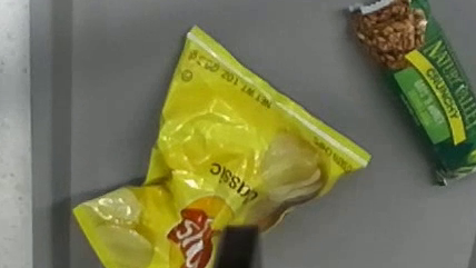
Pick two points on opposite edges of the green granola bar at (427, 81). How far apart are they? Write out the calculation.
Actual size: about 3.9 cm
Edge pixels: (399, 97), (458, 65)
Apparent size = sqrt((458 - 399)^2 + (97 - 65)^2) = 67 px
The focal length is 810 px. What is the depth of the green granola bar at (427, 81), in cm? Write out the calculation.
Depth = focal length * actual size / apparent size = 810 * 3.9 / 67 = 47.1 cm
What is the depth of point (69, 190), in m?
0.51
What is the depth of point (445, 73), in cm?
47.0
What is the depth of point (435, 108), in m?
0.48
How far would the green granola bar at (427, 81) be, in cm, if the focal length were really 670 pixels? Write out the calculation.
Depth = focal length * actual size / apparent size = 670 * 3.9 / 67 = 39.0 cm
